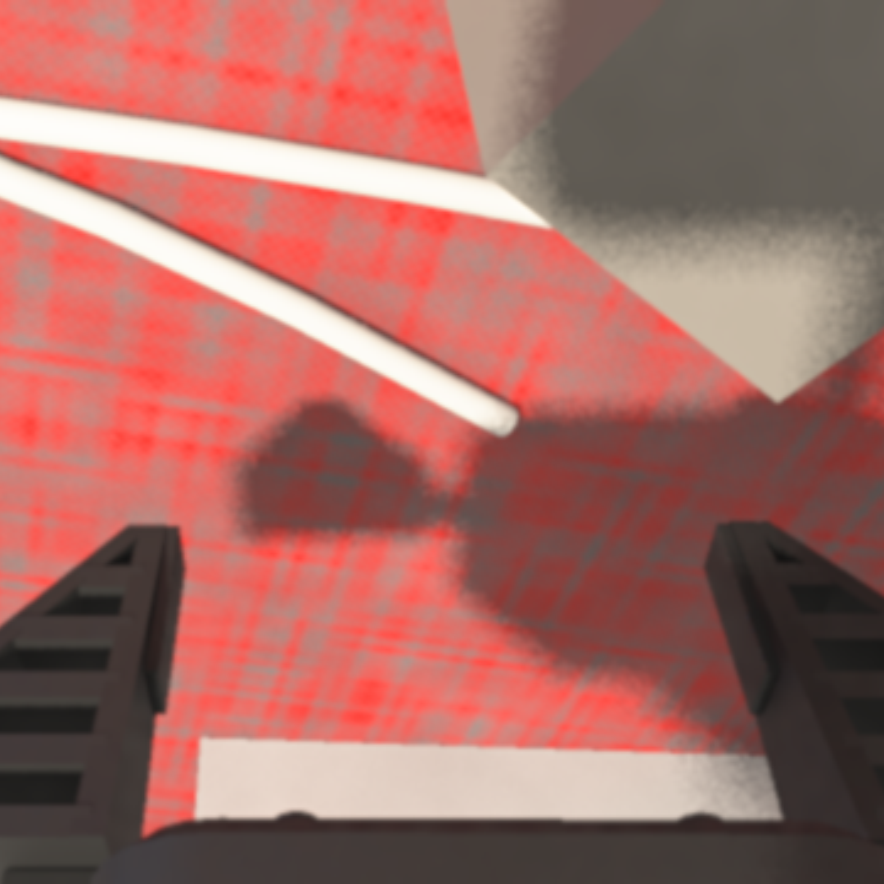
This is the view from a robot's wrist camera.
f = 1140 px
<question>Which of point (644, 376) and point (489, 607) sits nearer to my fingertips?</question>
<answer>Nearer: point (644, 376)</answer>
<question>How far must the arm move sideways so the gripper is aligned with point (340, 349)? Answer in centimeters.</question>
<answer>Roughly 1.4 cm to the left.</answer>
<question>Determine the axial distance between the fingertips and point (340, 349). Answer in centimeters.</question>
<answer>Something like 5.1 cm.</answer>
